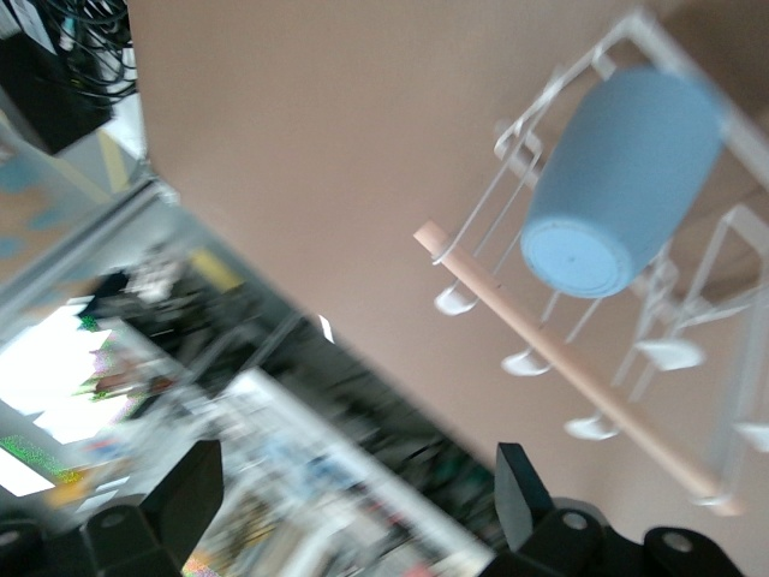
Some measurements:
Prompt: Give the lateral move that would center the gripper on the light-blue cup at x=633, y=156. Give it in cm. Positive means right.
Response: 11.4

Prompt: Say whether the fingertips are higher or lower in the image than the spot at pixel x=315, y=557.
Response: higher

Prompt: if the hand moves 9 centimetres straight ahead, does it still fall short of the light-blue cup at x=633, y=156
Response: no

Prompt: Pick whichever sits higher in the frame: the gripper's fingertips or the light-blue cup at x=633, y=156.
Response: the light-blue cup at x=633, y=156

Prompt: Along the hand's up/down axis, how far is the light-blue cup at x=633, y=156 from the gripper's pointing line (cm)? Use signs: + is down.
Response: -11.7

